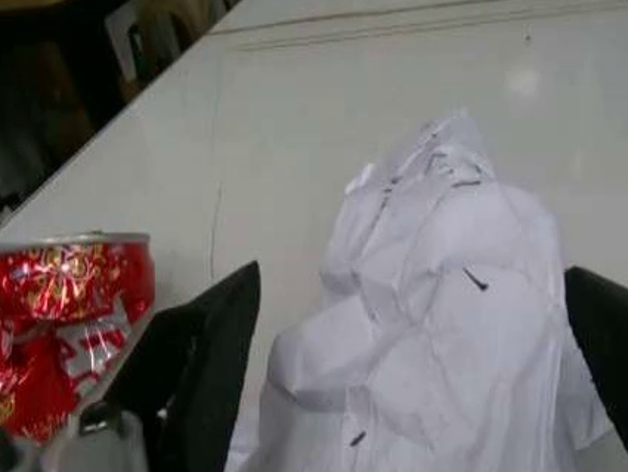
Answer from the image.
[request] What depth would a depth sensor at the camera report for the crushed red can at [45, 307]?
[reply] Approximately 161 mm.
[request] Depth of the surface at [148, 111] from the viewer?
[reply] Approximately 326 mm.
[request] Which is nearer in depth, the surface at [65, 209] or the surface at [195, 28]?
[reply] The surface at [65, 209].
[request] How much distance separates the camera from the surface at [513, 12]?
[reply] Approximately 298 mm.
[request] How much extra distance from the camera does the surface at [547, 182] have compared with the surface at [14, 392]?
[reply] Approximately 25 mm.
